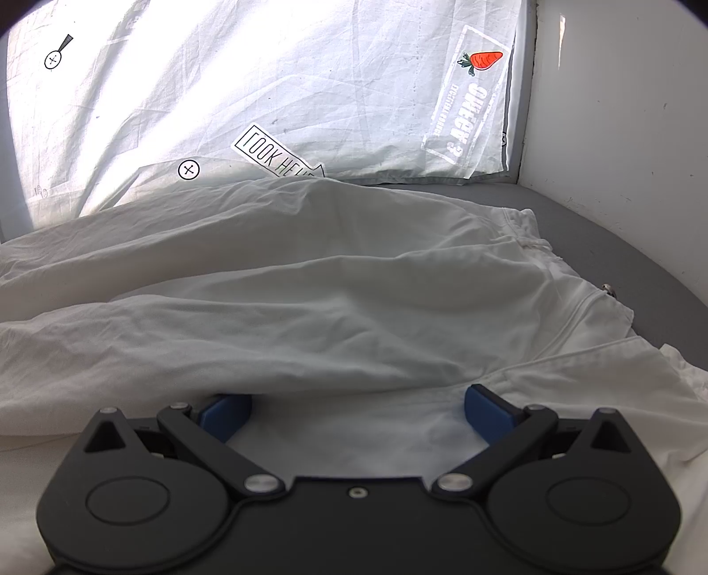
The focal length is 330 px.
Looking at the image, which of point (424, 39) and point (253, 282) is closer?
point (253, 282)

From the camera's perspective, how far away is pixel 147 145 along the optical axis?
0.31 meters

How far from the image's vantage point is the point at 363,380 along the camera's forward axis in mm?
122

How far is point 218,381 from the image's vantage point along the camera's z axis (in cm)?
10.8

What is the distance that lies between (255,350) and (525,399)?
0.366ft

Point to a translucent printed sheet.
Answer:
(265,89)

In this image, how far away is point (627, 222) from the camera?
1.076 ft

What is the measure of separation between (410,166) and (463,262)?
31.9 cm

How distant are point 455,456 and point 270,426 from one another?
6.8 centimetres

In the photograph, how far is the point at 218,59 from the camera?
283 millimetres

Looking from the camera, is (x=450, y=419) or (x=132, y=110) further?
(x=132, y=110)

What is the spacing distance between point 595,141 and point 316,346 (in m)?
0.48

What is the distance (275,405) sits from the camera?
0.12m

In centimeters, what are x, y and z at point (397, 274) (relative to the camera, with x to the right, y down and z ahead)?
(1.7, -1.7, 16.6)

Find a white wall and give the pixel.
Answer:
(619,111)

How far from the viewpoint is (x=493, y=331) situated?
0.16 m

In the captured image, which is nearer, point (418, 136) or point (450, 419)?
point (450, 419)

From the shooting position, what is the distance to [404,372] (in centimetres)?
12.7

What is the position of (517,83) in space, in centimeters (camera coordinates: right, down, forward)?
(25.1, -36.5, 40.5)
